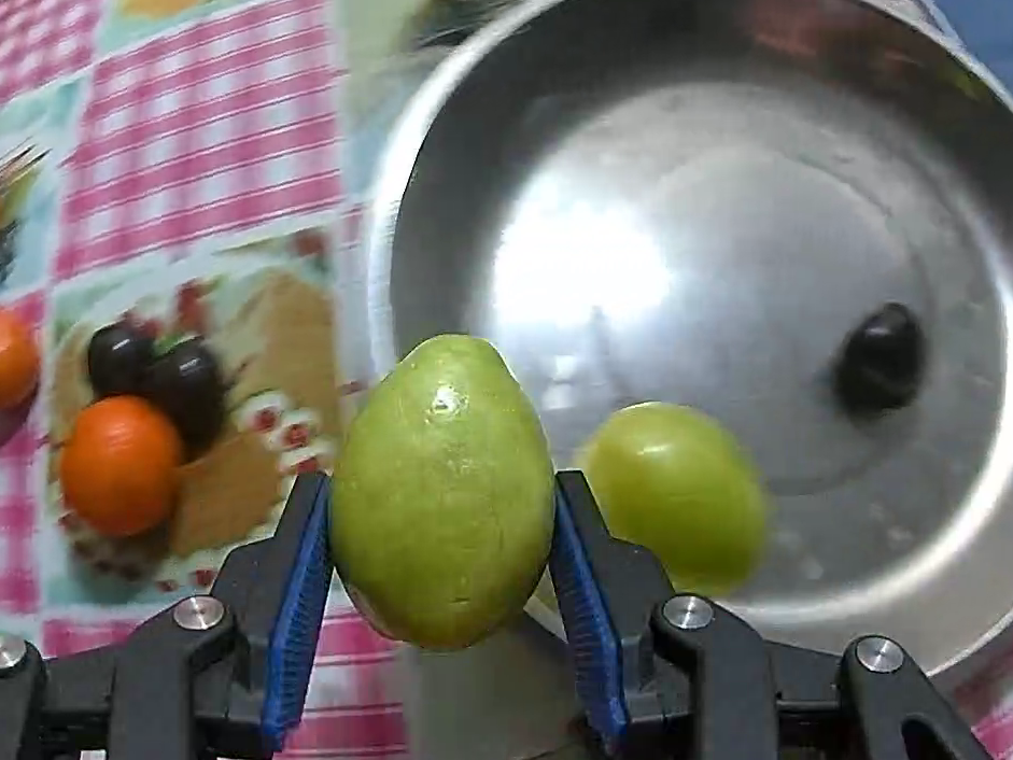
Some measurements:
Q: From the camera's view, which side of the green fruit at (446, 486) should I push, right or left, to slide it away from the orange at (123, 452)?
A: Left
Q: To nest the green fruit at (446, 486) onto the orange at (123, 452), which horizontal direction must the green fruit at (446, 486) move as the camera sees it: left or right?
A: Left
